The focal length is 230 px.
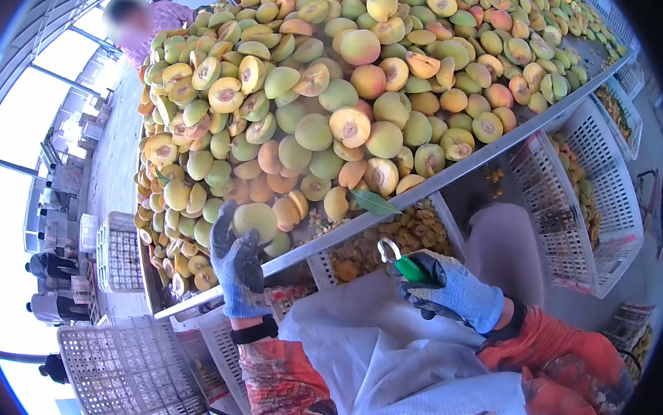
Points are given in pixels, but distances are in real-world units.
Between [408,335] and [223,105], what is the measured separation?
1.822 feet

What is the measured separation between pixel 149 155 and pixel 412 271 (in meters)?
0.536

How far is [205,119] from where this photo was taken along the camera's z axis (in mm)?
348

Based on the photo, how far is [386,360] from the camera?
36.6cm

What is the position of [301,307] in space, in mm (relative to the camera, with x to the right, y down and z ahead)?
(-68, 232, 505)

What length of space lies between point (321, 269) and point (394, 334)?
0.839 feet

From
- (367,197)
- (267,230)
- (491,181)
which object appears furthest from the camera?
(491,181)

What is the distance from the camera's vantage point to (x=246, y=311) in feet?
0.904

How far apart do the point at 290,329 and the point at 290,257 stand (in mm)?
180

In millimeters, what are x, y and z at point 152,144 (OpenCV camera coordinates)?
(-372, -136, 371)

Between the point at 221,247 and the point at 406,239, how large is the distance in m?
0.434

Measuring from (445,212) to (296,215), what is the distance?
329 millimetres

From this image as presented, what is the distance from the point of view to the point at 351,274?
0.597m

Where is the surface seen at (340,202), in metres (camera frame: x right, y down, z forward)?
(0.015, -0.008, 0.396)

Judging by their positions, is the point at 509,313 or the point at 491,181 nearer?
the point at 509,313

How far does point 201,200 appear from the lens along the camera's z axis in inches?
16.72

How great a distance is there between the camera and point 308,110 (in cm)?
38.4

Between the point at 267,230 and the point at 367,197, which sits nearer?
the point at 267,230

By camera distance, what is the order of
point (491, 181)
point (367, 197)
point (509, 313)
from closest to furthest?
1. point (509, 313)
2. point (367, 197)
3. point (491, 181)

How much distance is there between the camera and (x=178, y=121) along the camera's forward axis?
14.57 inches

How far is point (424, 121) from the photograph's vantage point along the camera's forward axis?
35.3 centimetres

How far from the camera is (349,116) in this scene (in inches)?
12.70
